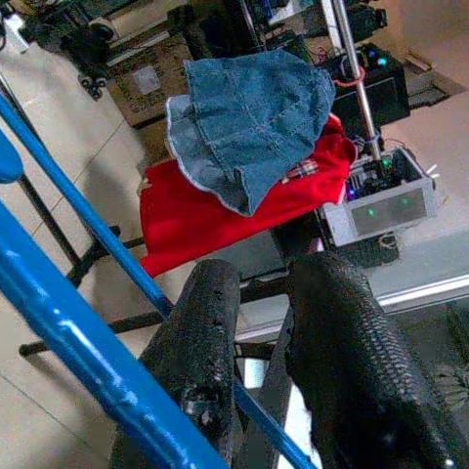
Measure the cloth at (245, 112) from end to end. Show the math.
Physical span ≈ 38.9 cm
Edges: (209, 190), (275, 51)
Apparent span = √((275 - 209)² + (190 - 51)²) = 154 px
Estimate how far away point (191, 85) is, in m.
0.947
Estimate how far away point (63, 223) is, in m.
1.083
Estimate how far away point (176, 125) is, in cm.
93.9
